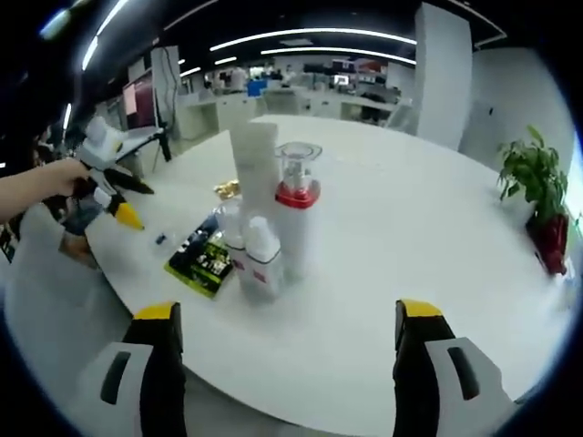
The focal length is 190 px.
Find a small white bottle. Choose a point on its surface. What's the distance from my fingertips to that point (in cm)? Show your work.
Where the fingertips would meet: pixel (304, 297), depth: about 12.8 cm
Small white bottle: pixel (261, 241), depth: about 16.7 cm
Forward = object depth - fingertip depth = 16.7 - 12.8 = 3.9 cm
Right of the fingertips: about -3.5 cm
Down from the fingertips: about -3.6 cm
Total distance = sqrt(forward^2 + right^2 + down^2) = sqrt(3.9^2 + (-3.5)^2 + (-3.6)^2) = 6.4 cm
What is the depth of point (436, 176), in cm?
48.2
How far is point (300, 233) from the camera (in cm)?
19.2
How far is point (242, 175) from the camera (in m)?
0.202
